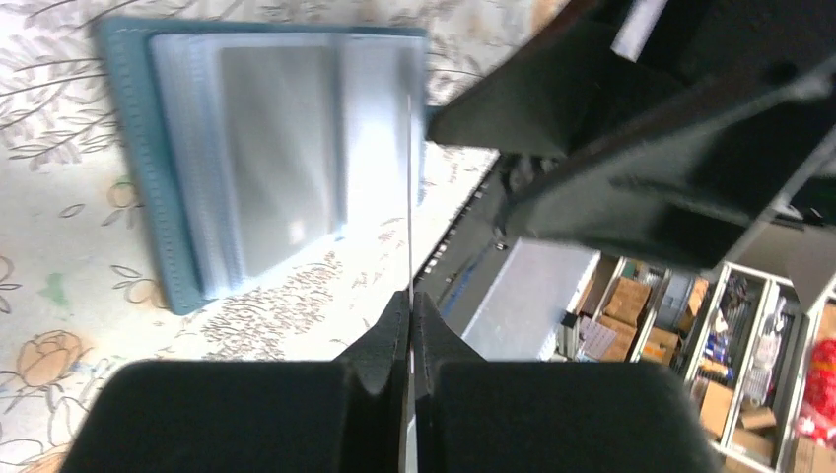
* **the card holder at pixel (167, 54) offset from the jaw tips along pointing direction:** 4.2 cm
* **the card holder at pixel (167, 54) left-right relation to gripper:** left
